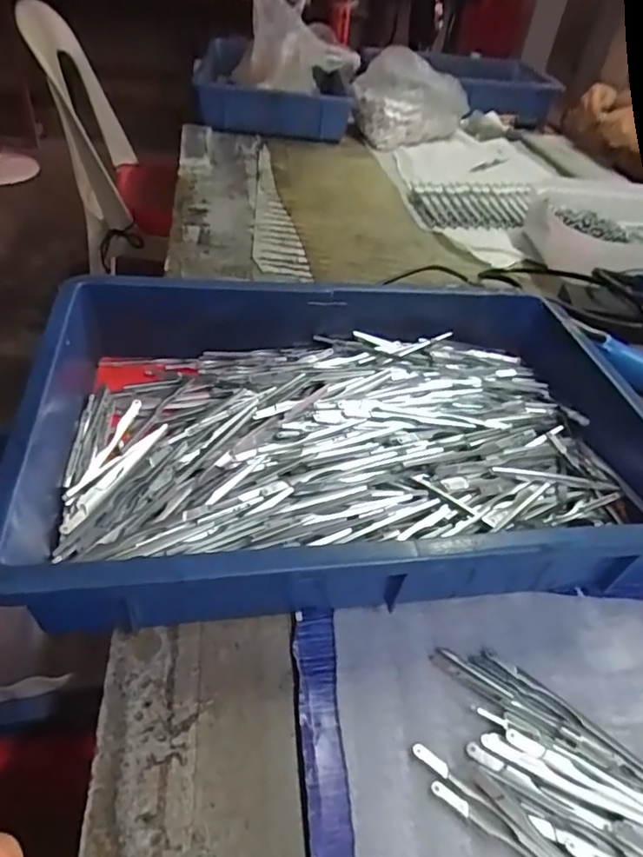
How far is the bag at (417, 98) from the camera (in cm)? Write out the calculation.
Edge pixels: (353, 98), (467, 98)
True size ~ 21.9 cm
Apparent size = 467 - 353 = 114 px
Focal length ~ 560 px
Depth = focal length * true size / apparent size = 560 * 21.9 / 114 = 107.6 cm
